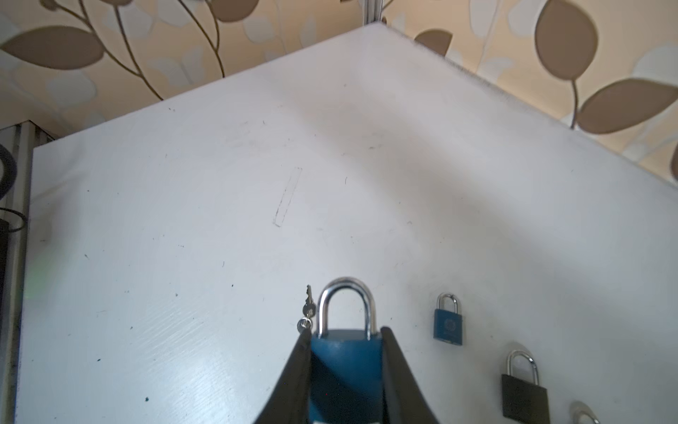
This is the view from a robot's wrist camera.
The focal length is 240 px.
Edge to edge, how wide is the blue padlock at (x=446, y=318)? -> 2.6 cm
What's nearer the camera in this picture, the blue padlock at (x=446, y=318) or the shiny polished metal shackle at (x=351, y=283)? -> the shiny polished metal shackle
